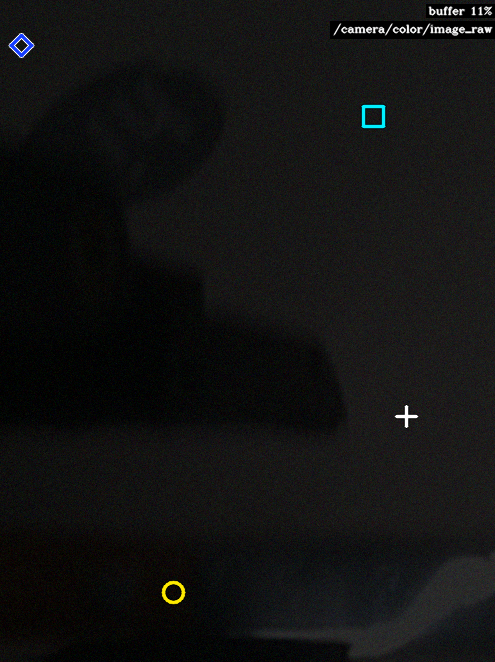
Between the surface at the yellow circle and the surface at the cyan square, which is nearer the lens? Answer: The surface at the yellow circle is the nearer one.
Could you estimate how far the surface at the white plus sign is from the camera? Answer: The depth is 145 millimetres.
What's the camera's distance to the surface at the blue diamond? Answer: 149 millimetres from the camera.
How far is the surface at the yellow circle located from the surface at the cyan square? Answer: roughly 77 millimetres
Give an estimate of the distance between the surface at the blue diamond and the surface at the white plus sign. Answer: I get 74 millimetres.
